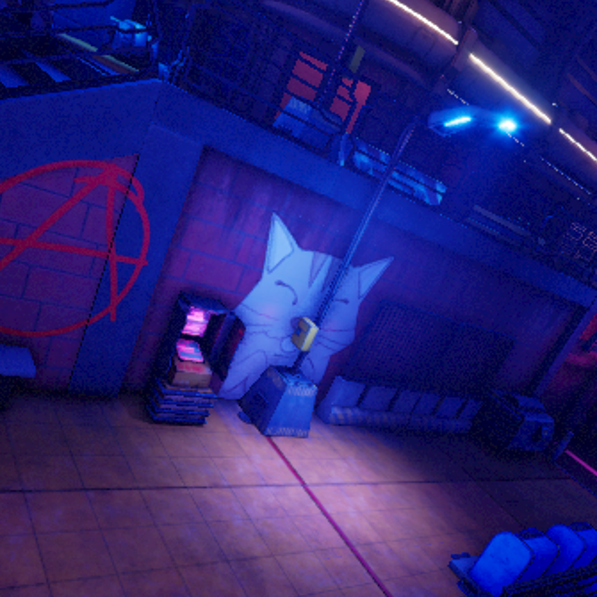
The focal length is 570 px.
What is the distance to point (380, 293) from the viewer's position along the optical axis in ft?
38.3

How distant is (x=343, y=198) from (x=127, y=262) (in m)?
3.66

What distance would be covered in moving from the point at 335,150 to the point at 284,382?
4.12m

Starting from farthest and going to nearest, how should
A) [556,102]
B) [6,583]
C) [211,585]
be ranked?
[556,102] → [211,585] → [6,583]

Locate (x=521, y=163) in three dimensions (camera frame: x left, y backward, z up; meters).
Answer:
(-7.77, -20.57, 4.52)

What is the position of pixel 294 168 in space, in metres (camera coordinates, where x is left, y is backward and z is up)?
(0.03, -9.16, 1.89)

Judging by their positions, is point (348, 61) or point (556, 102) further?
point (556, 102)

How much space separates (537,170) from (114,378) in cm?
1763

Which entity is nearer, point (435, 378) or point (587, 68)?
point (435, 378)

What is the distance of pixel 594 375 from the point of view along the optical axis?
773 inches

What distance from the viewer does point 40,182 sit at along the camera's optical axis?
7511 millimetres

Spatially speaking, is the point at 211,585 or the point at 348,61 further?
the point at 348,61

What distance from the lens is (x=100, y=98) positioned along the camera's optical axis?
7.45 meters

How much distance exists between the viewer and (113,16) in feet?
80.8

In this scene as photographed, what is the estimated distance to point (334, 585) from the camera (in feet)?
23.0

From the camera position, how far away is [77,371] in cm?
873

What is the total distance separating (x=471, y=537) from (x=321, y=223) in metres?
6.21

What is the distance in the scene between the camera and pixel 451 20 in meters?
16.0

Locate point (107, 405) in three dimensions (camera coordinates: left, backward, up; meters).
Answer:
(2.98, -8.92, -1.73)

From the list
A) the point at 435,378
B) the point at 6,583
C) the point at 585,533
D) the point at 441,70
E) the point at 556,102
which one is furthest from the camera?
the point at 556,102

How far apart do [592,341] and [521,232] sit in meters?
5.21

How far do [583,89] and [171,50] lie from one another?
15266 mm

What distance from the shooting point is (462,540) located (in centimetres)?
942
